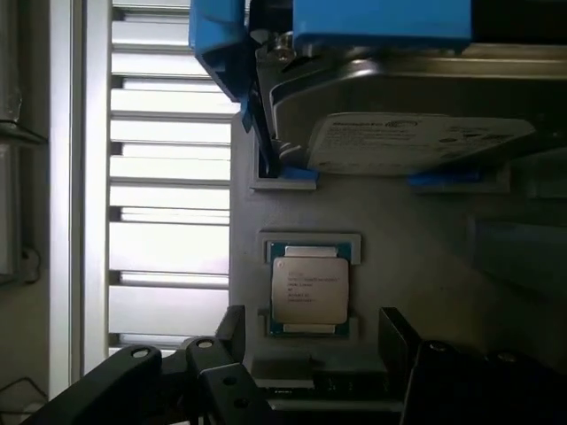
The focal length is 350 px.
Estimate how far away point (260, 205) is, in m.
0.20
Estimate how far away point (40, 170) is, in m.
1.01
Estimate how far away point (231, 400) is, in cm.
7.3
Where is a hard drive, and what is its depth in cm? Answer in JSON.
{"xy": [399, 133], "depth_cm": 10.1}
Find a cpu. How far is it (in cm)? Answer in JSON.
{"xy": [309, 289], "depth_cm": 19.3}
